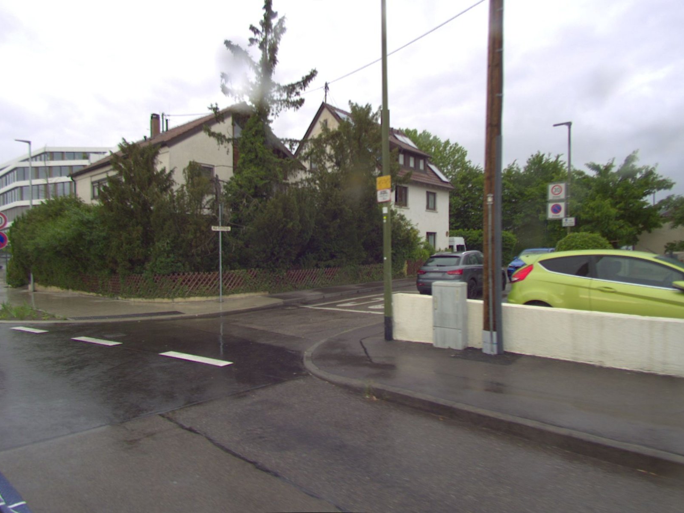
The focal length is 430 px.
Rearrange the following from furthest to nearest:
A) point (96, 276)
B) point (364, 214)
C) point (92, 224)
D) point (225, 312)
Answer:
point (364, 214) > point (96, 276) > point (92, 224) > point (225, 312)

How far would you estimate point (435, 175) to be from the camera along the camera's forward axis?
3271cm

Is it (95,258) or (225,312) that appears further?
(95,258)

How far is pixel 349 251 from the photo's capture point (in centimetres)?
1878

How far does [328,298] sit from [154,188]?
702 cm

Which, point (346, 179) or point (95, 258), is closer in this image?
point (95, 258)

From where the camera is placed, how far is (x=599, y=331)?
5259 mm

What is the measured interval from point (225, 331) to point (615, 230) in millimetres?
13741

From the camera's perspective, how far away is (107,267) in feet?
50.7

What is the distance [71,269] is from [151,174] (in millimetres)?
6421

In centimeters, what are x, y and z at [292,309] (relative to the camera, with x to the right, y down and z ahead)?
(-155, 160, 1324)

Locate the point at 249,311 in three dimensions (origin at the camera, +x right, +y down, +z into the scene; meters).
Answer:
(-3.27, 1.87, 14.81)

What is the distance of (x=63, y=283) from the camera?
733 inches

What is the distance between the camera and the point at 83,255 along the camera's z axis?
15.8m

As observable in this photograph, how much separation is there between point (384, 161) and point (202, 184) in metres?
8.69

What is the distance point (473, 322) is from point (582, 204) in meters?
11.8

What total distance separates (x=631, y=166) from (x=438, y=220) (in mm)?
15906

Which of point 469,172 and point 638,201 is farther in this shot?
point 469,172

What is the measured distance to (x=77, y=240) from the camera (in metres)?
14.7

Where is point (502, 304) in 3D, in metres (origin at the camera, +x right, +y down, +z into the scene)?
(2.12, 0.62, 5.80)

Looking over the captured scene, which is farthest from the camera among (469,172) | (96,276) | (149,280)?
(469,172)

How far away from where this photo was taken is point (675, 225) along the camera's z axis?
1419cm

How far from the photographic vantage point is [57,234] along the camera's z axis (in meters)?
15.9
